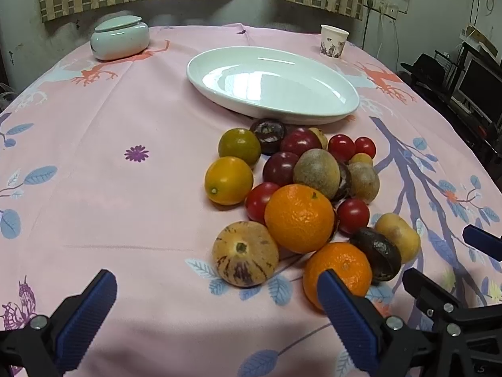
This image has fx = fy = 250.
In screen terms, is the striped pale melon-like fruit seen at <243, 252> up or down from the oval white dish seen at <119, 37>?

down

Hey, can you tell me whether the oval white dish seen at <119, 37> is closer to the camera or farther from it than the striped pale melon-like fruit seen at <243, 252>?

farther

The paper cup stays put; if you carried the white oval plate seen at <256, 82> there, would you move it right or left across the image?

right

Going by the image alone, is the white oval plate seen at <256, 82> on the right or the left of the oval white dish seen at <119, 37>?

right

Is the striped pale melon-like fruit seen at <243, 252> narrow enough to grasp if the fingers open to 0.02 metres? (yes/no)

No

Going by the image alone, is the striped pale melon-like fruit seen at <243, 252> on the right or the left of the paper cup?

left

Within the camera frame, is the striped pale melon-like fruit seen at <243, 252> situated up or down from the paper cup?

down

